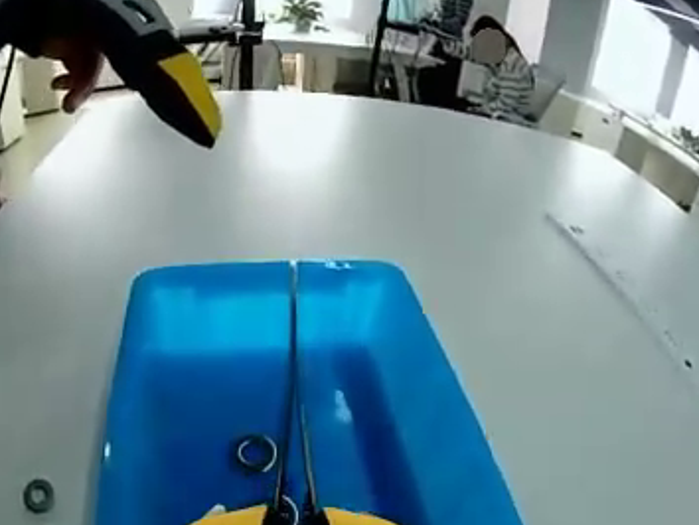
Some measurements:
range to the spot at (245, 289) - 7 inches
more distant: the spot at (646, 344) or the spot at (299, 366) - the spot at (646, 344)
the spot at (237, 283) observed depth - 7 inches
shallower of the spot at (516, 346) and the spot at (218, 427) - the spot at (218, 427)
distance the spot at (22, 429) to the spot at (237, 283) - 5 inches
distance from camera to the spot at (22, 429) - 5 inches
estimated 3D distance, the spot at (646, 344) to the spot at (218, 427) - 13 inches
